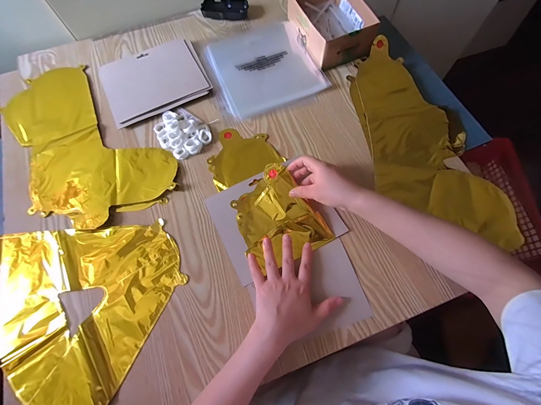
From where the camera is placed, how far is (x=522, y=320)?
0.277m

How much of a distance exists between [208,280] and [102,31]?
2.151ft

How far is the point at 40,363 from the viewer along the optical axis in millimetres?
392

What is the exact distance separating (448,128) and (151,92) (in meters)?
0.607

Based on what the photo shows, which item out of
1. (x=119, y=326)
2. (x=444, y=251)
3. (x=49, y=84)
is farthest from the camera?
(x=49, y=84)

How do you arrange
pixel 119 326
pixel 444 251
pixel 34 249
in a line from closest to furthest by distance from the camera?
pixel 444 251 < pixel 119 326 < pixel 34 249

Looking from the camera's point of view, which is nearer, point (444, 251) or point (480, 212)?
point (444, 251)

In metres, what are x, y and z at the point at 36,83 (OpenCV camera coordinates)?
(-0.514, -0.262, 0.577)

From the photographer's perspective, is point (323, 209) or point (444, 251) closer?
point (444, 251)

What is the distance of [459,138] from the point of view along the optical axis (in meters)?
0.503

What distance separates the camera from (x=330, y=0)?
0.609m

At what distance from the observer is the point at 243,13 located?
25.13 inches

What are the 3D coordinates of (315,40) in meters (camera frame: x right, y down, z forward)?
(0.091, -0.328, 0.528)

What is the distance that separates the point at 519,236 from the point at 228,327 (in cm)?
48.8

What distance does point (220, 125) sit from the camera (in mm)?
527

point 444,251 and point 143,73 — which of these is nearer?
point 444,251

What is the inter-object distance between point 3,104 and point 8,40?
0.263 meters

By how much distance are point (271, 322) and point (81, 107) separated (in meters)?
0.580

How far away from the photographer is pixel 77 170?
494 mm

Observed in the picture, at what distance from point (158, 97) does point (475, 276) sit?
62.8cm

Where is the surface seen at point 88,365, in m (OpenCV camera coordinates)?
(-0.258, 0.232, 0.372)

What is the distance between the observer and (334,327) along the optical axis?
38.4cm

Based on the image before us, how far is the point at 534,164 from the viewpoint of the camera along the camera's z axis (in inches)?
58.78
